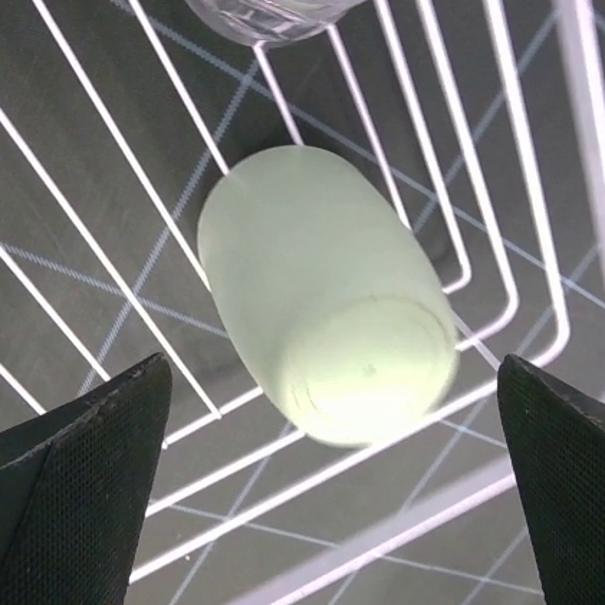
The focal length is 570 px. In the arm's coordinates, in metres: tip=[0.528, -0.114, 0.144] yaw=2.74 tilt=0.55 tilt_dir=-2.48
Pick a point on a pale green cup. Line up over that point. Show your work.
Pale green cup: at (331, 299)
Going straight down, the gripper lands at: (333, 371)
Error right in the image ~ 0.001 m
Error up in the image ~ 0.019 m
Image right, in the arm's axes = (cos(yaw), sin(yaw)) = (cos(2.74), sin(2.74)) = (-0.920, 0.391)
Image up, in the arm's axes = (-sin(yaw), cos(yaw)) = (-0.391, -0.920)
Move = error right * image right + error up * image up = 0.001 * (-0.920, 0.391) + 0.019 * (-0.391, -0.920) = (-0.008, -0.017) m
Goal = tip + move = (0.528, -0.114) + (-0.008, -0.017) = (0.520, -0.131) m
Length of the move = sqrt((-0.008)**2 + (-0.017)**2) = 0.019 m
Lined up to begin with (within 0.02 m)? 0.019 < 0.02, so yes
